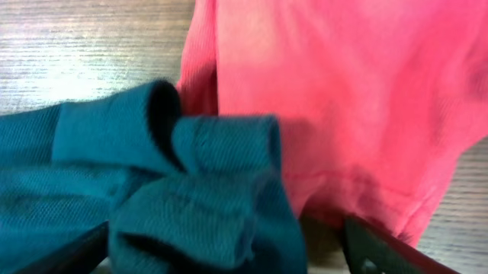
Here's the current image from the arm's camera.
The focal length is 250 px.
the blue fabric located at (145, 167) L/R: left
